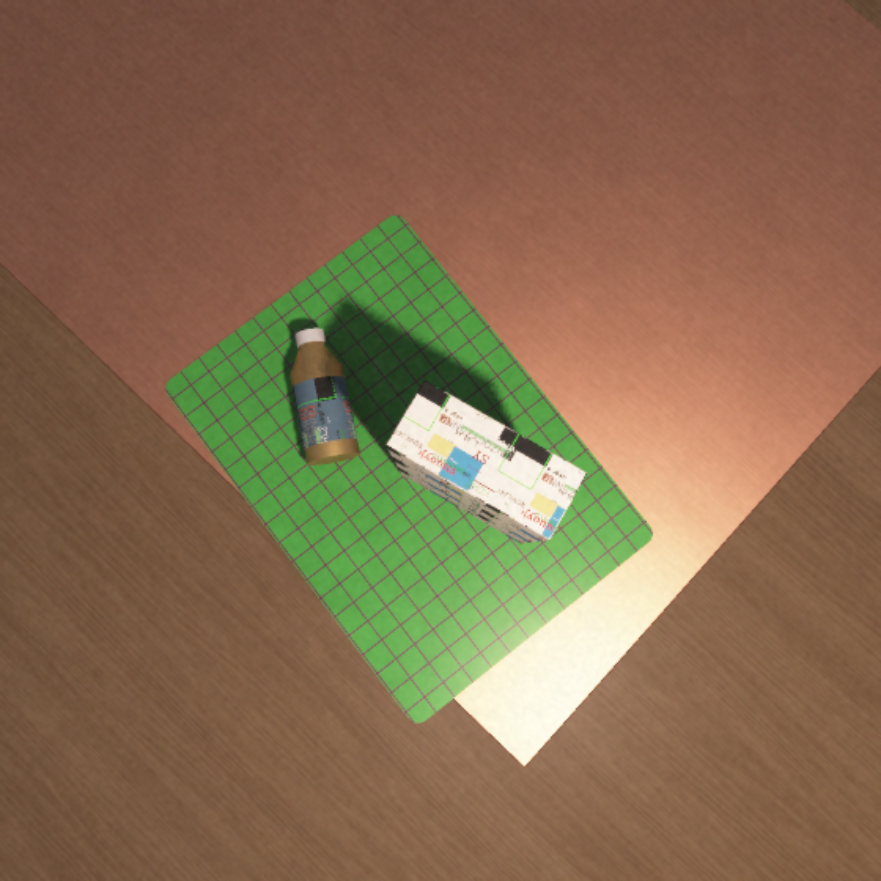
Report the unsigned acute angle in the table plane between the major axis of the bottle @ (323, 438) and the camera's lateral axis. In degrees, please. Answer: 78
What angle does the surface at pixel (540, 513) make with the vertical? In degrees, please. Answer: 90
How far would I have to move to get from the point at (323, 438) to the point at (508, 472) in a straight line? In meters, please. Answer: 0.267
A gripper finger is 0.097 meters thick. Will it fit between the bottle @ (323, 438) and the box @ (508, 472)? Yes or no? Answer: no
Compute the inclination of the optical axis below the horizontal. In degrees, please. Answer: 83
